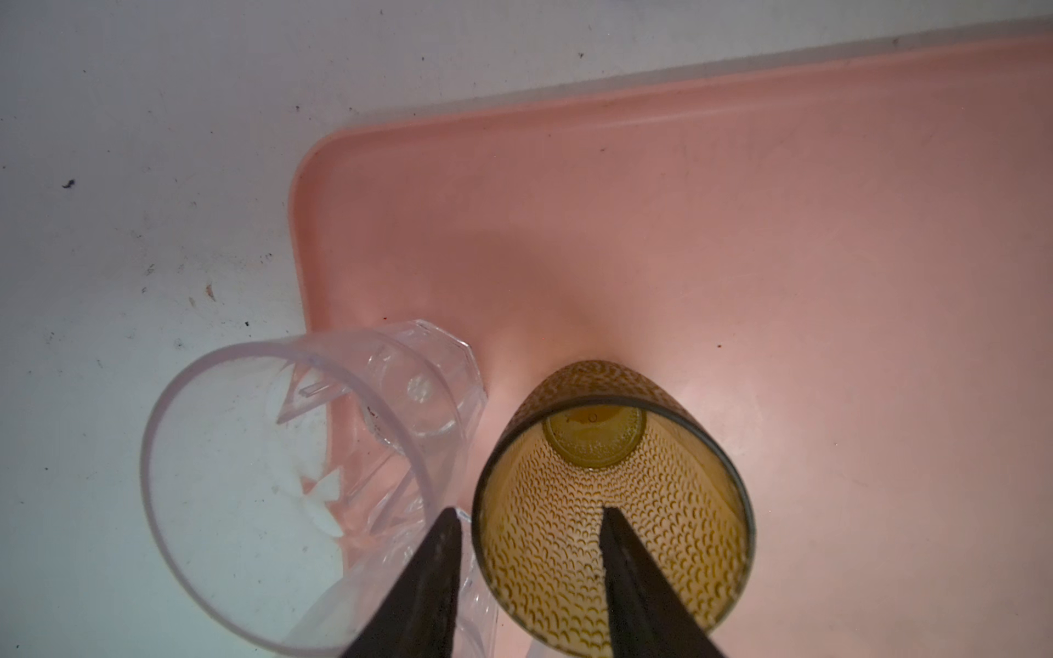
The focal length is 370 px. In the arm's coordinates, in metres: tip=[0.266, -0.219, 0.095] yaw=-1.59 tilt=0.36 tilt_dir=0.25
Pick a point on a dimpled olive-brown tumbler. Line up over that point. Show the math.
Dimpled olive-brown tumbler: pixel (601, 444)
Spot straight below the gripper: (543, 416)
Offset right in the picture ≈ 0.027 m
Offset up in the picture ≈ -0.012 m
Picture right, in the arm's axes = (cos(yaw), sin(yaw)) = (cos(-1.59), sin(-1.59)) = (-0.019, -1.000)
Picture up, in the arm's axes = (-sin(yaw), cos(yaw)) = (1.000, -0.019)
Move = offset right · picture right + offset up · picture up = 0.027 · (-0.019, -1.000) + (-0.012) · (1.000, -0.019) = (-0.013, -0.027) m
New position = tip + move = (0.266, -0.219) + (-0.013, -0.027) = (0.253, -0.246) m
Distance to move = √((-0.013)² + (-0.027)²) = 0.030 m
Lined up before the move (within 0.02 m)? 0.030 ≥ 0.02, so no
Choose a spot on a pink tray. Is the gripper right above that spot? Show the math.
Pink tray: pixel (784, 236)
Spot straight below the gripper: (543, 416)
Offset right in the picture ≈ 0.101 m
Offset up in the picture ≈ 0.077 m
Picture right, in the arm's axes = (cos(yaw), sin(yaw)) = (cos(-1.59), sin(-1.59)) = (-0.019, -1.000)
Picture up, in the arm's axes = (-sin(yaw), cos(yaw)) = (1.000, -0.019)
Move = offset right · picture right + offset up · picture up = 0.101 · (-0.019, -1.000) + 0.077 · (1.000, -0.019) = (0.075, -0.102) m
New position = tip + move = (0.266, -0.219) + (0.075, -0.102) = (0.341, -0.321) m
Distance to move = √(0.075² + (-0.102)²) = 0.127 m
Lined up (within 0.02 m)? 0.127 ≥ 0.02, so no
